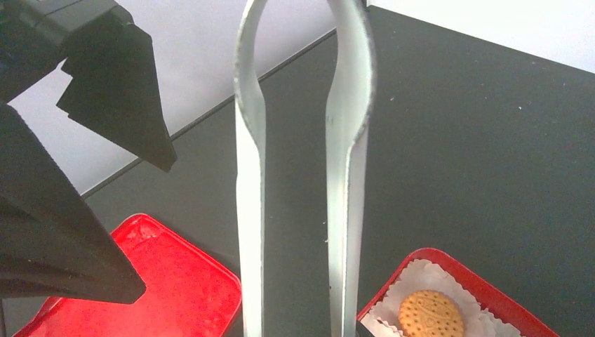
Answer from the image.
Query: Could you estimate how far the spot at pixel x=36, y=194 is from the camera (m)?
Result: 0.088 m
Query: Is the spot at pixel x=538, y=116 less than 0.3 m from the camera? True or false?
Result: false
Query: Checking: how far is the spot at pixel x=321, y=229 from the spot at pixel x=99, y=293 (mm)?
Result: 231 mm
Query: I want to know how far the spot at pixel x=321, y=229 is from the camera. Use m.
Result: 0.322 m
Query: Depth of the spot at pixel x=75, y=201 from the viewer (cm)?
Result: 10.0 cm
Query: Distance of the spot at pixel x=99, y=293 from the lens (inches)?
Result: 4.6 in
